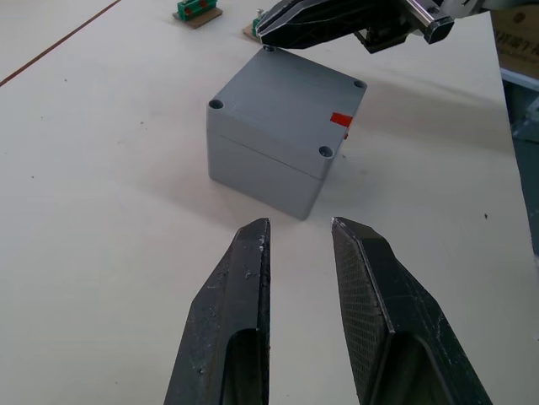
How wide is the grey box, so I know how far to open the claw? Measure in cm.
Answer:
7.2
